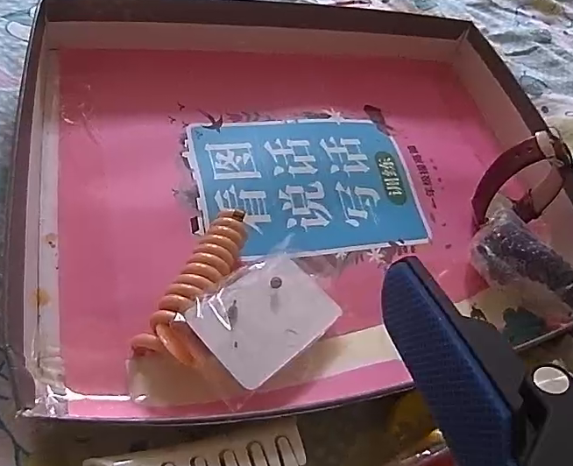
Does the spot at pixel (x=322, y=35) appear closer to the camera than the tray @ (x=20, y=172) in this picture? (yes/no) no
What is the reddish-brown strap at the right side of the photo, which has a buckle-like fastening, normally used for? A strap of this kind is normally used for fastening or securing something.
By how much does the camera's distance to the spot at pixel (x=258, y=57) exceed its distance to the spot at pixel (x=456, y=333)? 23.0 centimeters
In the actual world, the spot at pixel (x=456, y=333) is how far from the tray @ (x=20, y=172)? 17.9 centimeters
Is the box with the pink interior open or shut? The box is open, with its contents exposed to view.
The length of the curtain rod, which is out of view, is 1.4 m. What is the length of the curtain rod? The length of the curtain rod is 1.4 m.
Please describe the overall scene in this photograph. A shallow, dark-rimmed box with a pink interior bearing a blue panel of white Chinese characters rests on a patterned cloth. Inside it are an orange coiled item, a white card in clear plastic, a curved reddish-brown strap and a dark item in clear wrapping. A blue and black gripper finger extends in from the lower right.
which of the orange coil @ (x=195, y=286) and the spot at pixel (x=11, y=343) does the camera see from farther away the orange coil @ (x=195, y=286)
